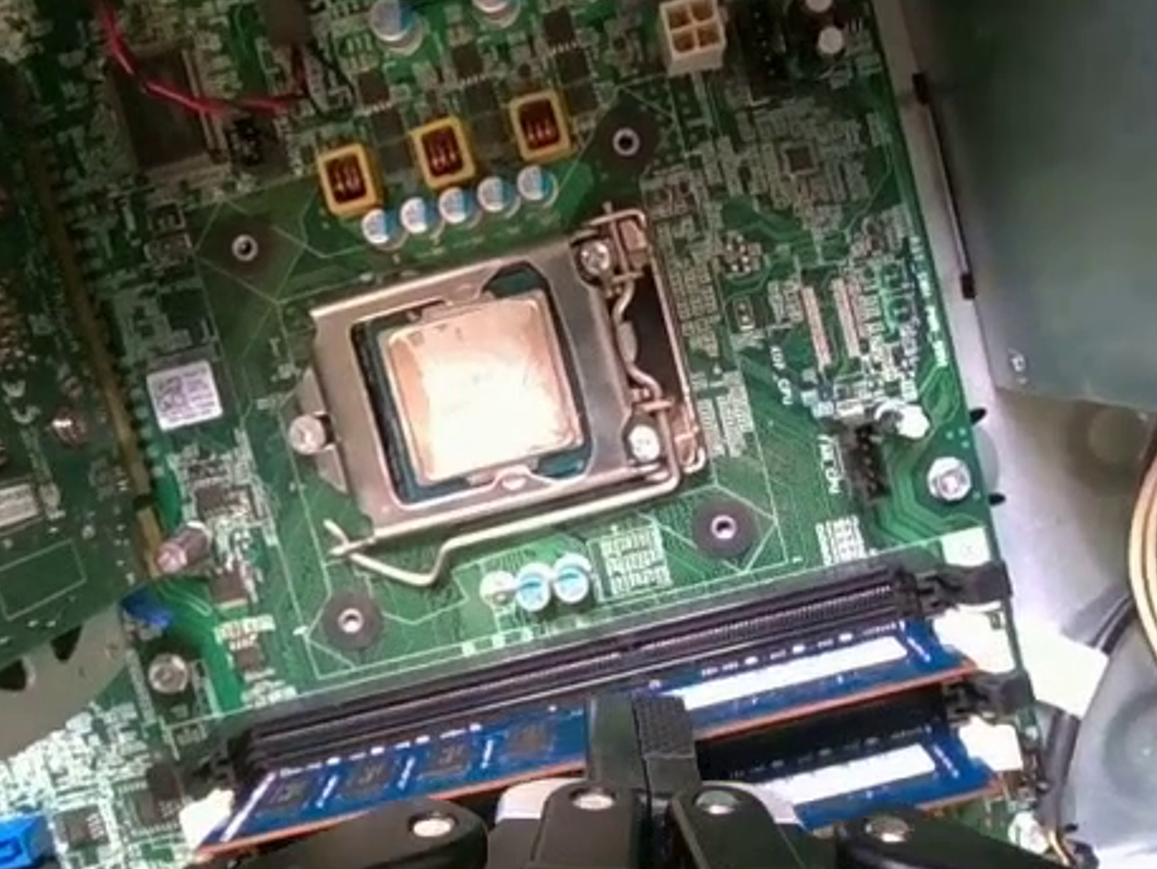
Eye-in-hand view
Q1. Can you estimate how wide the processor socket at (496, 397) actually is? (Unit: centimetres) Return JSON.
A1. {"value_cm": 5.1}

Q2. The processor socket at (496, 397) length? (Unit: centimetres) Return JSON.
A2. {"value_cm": 7.3}

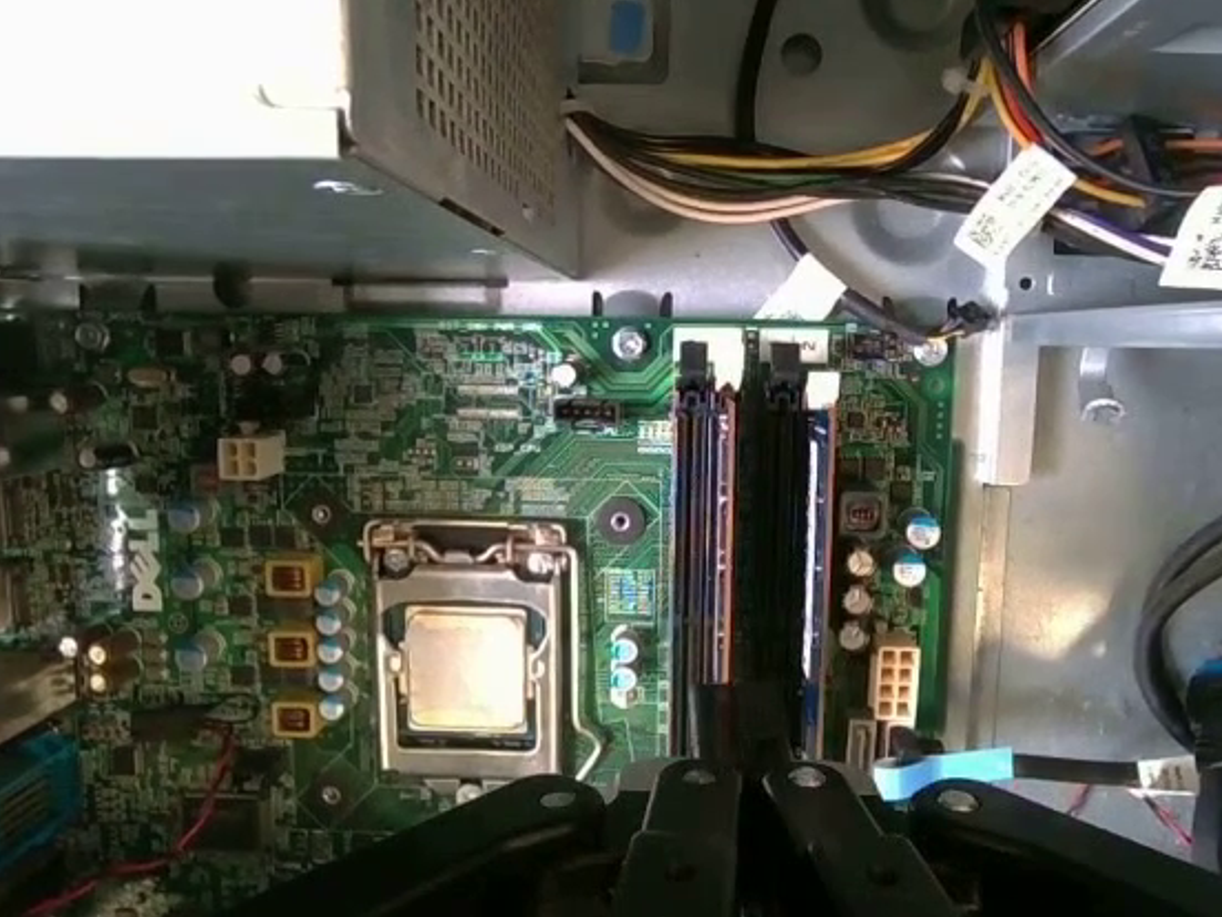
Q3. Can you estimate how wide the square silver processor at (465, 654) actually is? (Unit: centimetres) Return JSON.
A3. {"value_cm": 3.1}

